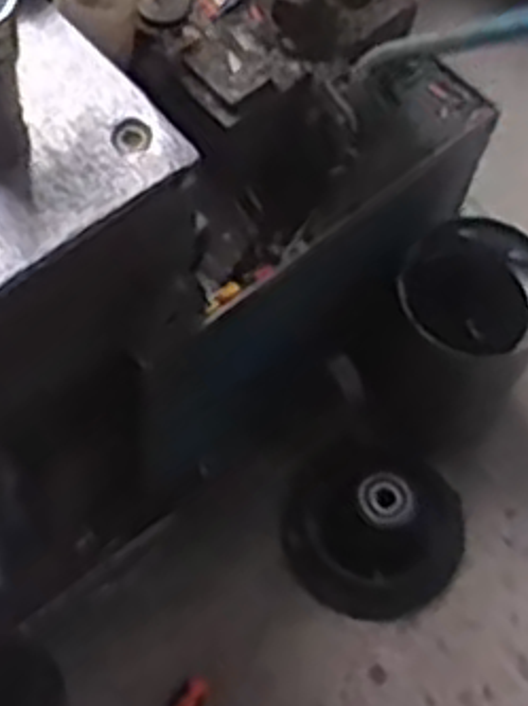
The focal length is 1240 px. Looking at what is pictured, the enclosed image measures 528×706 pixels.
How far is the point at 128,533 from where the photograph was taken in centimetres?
96.1

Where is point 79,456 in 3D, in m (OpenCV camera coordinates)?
(-0.141, 0.079, 0.935)

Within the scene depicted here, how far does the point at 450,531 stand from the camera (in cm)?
101.9

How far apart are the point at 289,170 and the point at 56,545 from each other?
1.103ft

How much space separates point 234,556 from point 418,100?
0.378 meters

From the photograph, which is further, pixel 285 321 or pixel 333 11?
pixel 285 321

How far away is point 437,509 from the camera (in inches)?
40.25

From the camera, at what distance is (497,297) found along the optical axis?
0.965 meters

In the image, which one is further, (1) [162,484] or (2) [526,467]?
(2) [526,467]

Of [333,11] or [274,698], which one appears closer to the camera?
[333,11]

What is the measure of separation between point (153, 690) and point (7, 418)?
0.233m

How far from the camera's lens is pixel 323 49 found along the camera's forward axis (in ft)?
2.581

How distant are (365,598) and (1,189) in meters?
0.516

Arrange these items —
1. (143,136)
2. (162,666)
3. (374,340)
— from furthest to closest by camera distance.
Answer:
(374,340)
(162,666)
(143,136)

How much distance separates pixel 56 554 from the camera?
3.079ft

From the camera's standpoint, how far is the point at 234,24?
77.1 centimetres

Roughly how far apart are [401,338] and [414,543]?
17.2 centimetres

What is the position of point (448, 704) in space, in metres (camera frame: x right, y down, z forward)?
(0.143, 0.274, 0.962)

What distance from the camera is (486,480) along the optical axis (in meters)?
1.048

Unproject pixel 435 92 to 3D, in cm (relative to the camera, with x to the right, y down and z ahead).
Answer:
(11.9, -18.1, 89.7)

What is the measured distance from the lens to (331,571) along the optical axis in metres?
0.979

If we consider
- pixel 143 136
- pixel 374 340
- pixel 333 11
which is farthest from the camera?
pixel 374 340

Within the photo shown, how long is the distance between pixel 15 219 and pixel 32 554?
410mm
